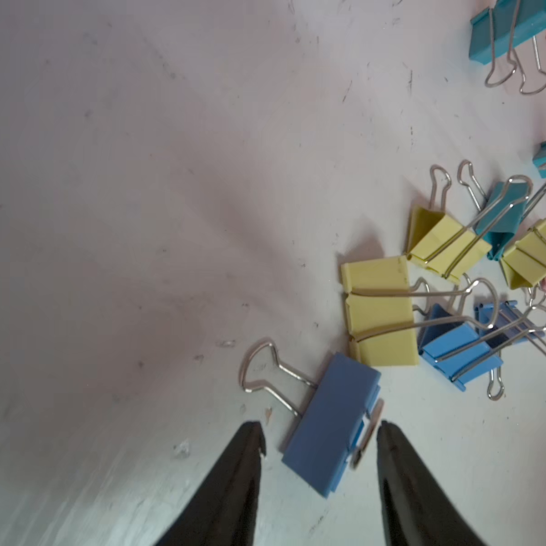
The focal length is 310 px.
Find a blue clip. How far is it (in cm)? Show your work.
Pixel: (320, 450)
Endpoints: (243, 363), (358, 438)
Apparent size = √((358 − 243)² + (438 − 363)²) = 137 px
Real size ≈ 5.6 cm
Depth = focal length × real size / apparent size = 310 × 5.6 / 137 = 12.7 cm
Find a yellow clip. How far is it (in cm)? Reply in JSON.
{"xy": [541, 251], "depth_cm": 23.8}
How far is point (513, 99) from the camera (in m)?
0.275
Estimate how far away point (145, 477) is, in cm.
10.7
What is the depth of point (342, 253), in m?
0.160
